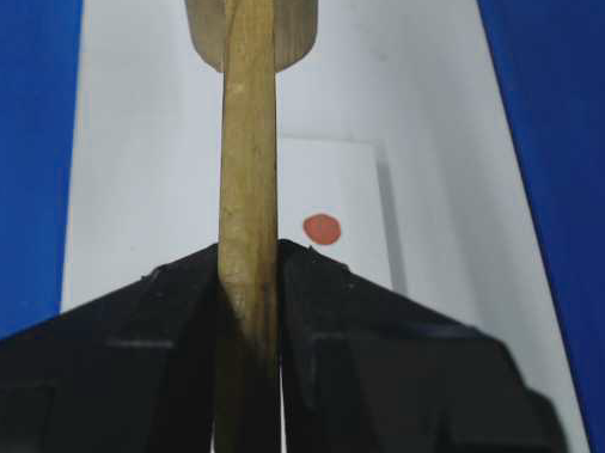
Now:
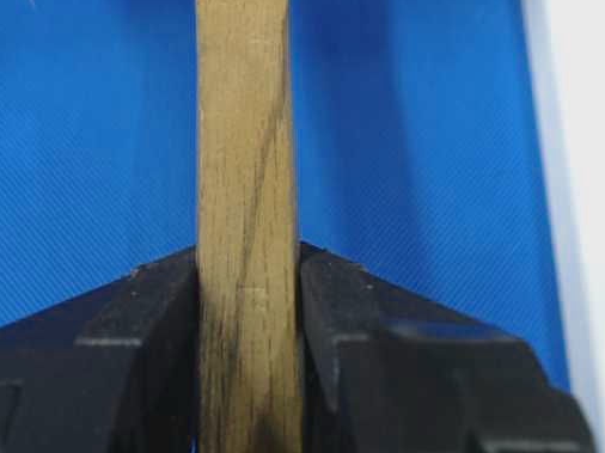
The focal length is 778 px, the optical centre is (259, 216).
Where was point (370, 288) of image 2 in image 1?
on the gripper
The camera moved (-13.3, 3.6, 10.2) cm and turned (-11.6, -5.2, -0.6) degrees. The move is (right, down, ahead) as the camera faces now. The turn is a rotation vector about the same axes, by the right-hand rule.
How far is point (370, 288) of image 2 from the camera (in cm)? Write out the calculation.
In image 1: it moves with the camera, so can't triangulate
Depth: about 11.0 cm
